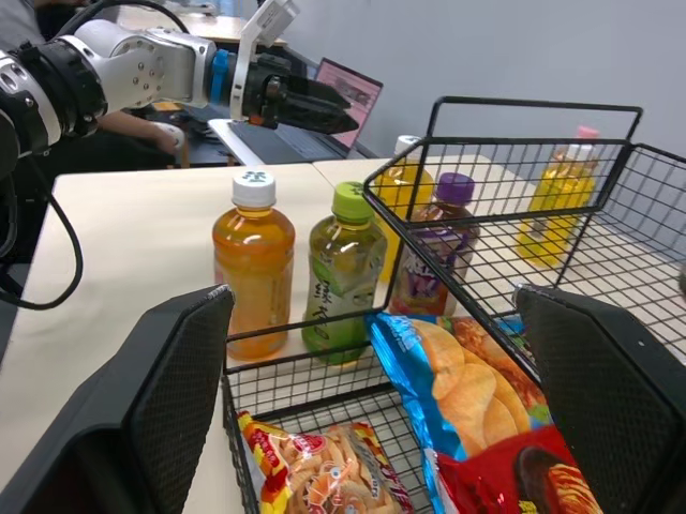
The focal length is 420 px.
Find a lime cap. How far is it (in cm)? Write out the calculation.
Location: (351, 208)
Opposite edges: (352, 181), (352, 221)
Size in pixels = 221 - 181 = 40 px
Actual size: about 2.9 cm
Distance = focal length * actual size / size in pixels = 420 * 2.9 / 40 = 30.4 cm
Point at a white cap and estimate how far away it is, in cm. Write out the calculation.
Location: (253, 186)
Opposite edges: (233, 189), (274, 189)
Size in pixels = 274 - 233 = 41 px
Actual size: about 2.8 cm
Distance = focal length * actual size / size in pixels = 420 * 2.8 / 41 = 28.7 cm
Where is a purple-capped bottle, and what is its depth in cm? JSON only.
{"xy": [420, 293], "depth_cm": 36.4}
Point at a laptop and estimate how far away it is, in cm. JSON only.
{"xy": [284, 145], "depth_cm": 113.5}
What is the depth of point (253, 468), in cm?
22.4
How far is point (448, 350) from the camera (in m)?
0.26
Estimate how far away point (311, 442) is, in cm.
22.8
